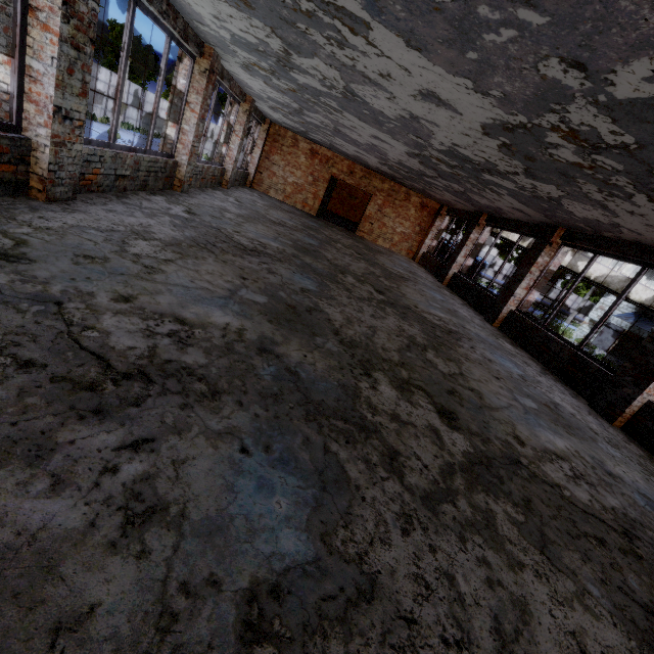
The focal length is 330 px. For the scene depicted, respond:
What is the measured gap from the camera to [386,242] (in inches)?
726

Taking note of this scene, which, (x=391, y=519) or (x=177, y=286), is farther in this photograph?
(x=177, y=286)

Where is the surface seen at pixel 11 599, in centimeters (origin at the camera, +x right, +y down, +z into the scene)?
(-109, 94, 113)

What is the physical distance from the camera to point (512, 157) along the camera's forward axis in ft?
17.4

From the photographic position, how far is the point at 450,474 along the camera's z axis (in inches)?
108

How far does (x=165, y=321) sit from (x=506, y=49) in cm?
378

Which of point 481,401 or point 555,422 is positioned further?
point 555,422

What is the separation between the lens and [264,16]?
4367 mm

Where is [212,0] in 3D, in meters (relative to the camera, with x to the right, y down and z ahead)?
(-1.63, -4.63, 4.63)

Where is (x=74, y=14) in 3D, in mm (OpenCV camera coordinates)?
(-2826, -3489, 3654)

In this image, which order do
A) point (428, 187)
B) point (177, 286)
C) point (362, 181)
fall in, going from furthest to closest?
1. point (362, 181)
2. point (428, 187)
3. point (177, 286)

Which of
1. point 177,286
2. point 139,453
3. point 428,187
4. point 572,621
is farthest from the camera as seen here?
point 428,187

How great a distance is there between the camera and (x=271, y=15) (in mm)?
4234

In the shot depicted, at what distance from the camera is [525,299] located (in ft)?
31.6

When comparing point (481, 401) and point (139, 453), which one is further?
point (481, 401)

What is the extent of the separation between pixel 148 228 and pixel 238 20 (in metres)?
3.41

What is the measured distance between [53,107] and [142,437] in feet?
14.3

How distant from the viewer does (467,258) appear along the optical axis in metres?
13.6

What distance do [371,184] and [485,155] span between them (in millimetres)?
12207

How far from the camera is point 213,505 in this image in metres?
1.70

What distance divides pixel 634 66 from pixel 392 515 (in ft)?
11.6

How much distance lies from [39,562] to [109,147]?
6426 mm

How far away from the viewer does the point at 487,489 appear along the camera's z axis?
276cm
